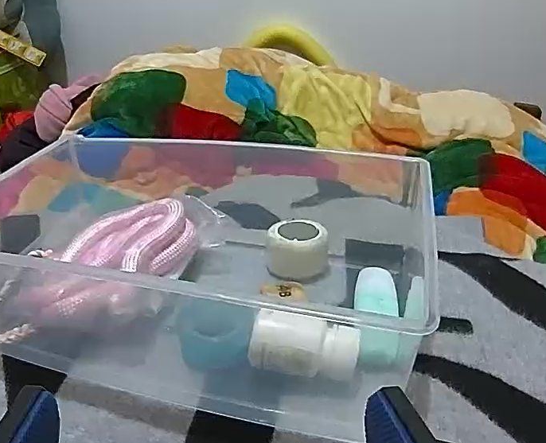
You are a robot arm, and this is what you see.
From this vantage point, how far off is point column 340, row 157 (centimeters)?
Approximately 30 centimeters.
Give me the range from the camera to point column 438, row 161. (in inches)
Approximately 29 inches.
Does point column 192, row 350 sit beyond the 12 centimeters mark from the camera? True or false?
True.
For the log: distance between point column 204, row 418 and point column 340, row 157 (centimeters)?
Approximately 17 centimeters.
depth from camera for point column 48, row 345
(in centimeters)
Approximately 22 centimeters.
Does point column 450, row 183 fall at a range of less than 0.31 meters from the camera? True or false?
False.
